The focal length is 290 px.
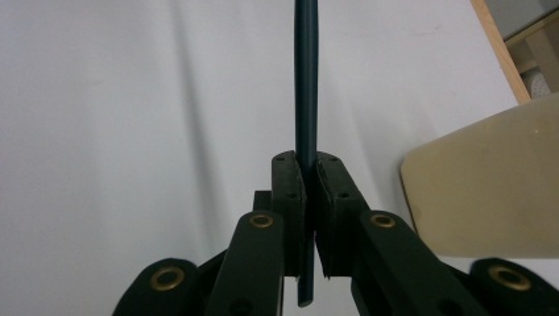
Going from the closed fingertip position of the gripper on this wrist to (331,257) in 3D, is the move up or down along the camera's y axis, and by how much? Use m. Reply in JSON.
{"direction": "down", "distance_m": 0.017}

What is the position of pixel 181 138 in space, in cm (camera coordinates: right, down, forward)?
(-5.5, -1.1, 16.3)

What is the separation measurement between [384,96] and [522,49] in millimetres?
1446

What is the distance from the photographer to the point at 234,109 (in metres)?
0.182

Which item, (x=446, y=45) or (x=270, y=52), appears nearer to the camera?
(x=270, y=52)

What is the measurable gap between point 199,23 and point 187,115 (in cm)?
7.0

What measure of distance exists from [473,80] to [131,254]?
36.0 cm

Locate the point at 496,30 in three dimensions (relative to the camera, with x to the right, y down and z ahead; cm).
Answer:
(32.4, -19.0, 42.1)

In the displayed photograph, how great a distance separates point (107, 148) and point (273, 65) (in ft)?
0.396

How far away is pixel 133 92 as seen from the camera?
0.525 feet

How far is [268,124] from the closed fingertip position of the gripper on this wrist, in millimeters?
84

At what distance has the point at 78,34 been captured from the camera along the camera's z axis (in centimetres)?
15.7

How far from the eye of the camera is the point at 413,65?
0.903 feet

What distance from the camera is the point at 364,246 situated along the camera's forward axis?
65mm

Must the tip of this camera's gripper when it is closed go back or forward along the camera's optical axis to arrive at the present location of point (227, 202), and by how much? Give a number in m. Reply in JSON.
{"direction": "forward", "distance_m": 0.050}

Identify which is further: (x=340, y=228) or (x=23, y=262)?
(x=23, y=262)

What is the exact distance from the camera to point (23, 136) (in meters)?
0.133

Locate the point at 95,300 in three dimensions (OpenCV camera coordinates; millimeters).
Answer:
(-81, 63, 125)

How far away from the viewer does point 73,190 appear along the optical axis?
0.134 metres

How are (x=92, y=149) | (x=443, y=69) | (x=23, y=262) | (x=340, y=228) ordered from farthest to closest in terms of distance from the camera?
(x=443, y=69), (x=92, y=149), (x=23, y=262), (x=340, y=228)

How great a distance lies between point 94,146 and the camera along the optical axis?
0.471 ft

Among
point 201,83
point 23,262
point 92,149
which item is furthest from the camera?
point 201,83

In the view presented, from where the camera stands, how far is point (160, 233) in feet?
0.472

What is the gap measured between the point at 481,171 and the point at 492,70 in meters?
0.248

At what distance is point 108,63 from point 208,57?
2.29 inches

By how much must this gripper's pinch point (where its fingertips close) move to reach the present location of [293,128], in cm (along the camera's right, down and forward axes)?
(0.1, -2.9, 8.4)

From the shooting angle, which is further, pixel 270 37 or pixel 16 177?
pixel 270 37
